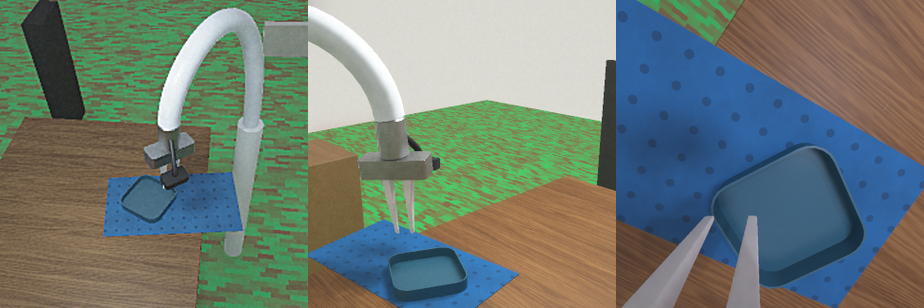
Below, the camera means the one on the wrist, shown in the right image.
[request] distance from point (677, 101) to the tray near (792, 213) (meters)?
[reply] Approximately 0.179m.
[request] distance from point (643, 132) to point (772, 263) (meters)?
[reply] Around 0.216m, point to point.
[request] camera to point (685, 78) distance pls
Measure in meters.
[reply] Somewhere near 0.167m.
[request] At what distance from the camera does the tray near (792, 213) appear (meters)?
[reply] Estimated at 0.200m.
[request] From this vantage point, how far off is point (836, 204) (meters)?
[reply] Roughly 0.202m.
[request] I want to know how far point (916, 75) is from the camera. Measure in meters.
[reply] Roughly 0.183m.
